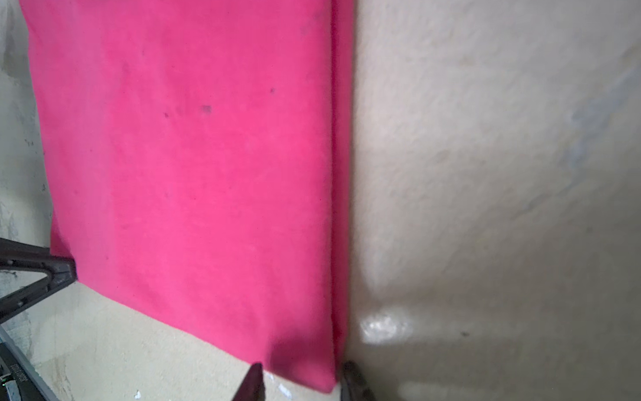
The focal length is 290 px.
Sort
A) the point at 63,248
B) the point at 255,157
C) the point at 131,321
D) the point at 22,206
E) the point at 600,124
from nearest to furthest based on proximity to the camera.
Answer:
the point at 600,124, the point at 255,157, the point at 131,321, the point at 63,248, the point at 22,206

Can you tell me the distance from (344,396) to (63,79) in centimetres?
21.0

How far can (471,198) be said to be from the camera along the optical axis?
0.243 feet

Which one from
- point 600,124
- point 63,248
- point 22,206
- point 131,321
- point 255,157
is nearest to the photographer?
point 600,124

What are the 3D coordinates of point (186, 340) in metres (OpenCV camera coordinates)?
(-0.066, 0.065, 0.137)

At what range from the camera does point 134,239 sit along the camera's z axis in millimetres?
143

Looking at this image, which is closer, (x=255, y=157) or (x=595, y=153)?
(x=595, y=153)

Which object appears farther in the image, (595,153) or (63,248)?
(63,248)

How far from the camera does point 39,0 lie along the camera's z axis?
165 mm

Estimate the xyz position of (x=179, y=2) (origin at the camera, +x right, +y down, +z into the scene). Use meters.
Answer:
(-0.049, -0.063, 0.101)

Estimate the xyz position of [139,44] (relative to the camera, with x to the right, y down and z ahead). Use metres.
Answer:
(-0.072, -0.057, 0.115)

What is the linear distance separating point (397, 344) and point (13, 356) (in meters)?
0.50

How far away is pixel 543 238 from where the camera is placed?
0.07 meters

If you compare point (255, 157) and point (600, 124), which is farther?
point (255, 157)

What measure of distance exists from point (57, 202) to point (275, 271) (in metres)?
0.20

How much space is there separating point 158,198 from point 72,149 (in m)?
0.10

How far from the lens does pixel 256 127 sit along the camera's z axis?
92 mm

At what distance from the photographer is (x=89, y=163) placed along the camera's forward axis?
157mm

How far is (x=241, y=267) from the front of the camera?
0.10 metres

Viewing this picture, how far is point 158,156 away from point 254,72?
5.8 centimetres

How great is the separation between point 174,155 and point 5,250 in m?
0.16

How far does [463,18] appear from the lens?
0.237 ft

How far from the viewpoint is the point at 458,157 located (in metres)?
0.07
